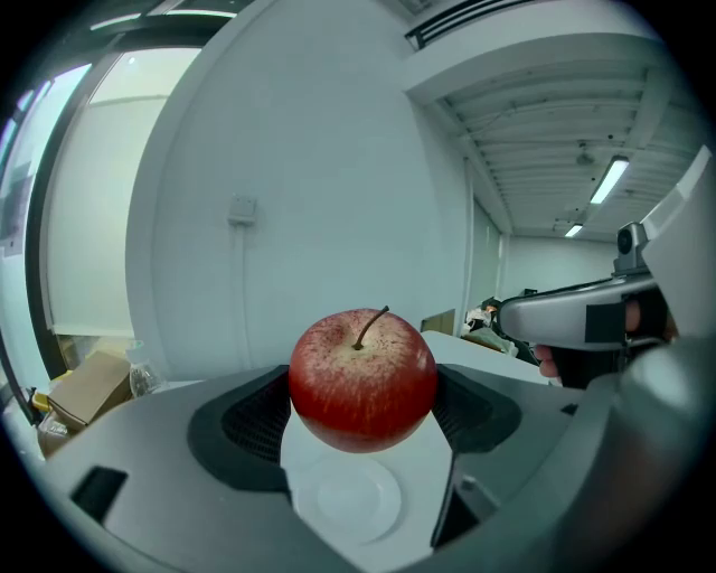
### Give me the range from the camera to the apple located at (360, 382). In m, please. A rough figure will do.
Approx. 0.05 meters.

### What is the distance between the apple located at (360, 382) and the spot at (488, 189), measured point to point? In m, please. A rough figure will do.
Approx. 3.08 meters.

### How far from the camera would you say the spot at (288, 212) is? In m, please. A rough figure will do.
Approx. 0.52 meters.

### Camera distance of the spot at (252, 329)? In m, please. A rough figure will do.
Approx. 0.50 meters.

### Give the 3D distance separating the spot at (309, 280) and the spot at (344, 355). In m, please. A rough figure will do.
Approx. 0.57 meters.

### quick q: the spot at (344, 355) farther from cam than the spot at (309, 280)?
Nope.

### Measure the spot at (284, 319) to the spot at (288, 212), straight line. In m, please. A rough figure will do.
Approx. 0.37 meters.

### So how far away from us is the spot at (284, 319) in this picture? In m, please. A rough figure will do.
Approx. 0.56 meters.

